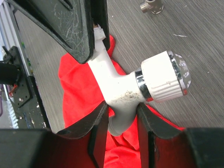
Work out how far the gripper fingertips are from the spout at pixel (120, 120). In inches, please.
0.7

